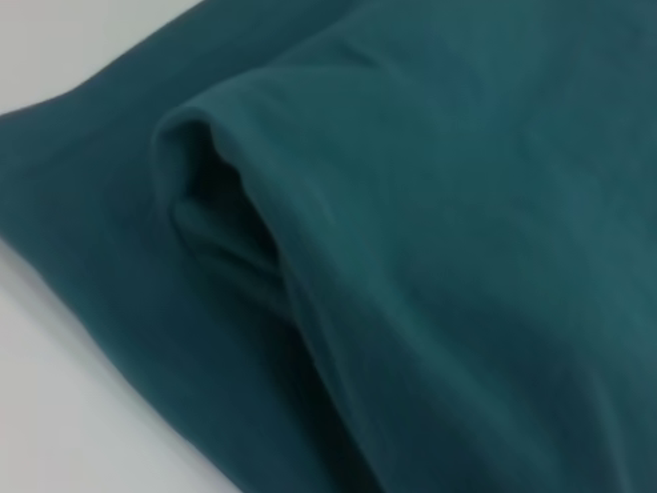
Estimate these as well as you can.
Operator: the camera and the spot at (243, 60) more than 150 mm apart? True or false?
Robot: True
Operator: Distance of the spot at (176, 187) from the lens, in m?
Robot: 0.243
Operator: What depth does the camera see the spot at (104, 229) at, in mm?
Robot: 247
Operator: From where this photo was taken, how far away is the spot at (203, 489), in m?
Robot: 0.212
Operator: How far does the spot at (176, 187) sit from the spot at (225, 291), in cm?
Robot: 3.4
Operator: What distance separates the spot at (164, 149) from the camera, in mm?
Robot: 237
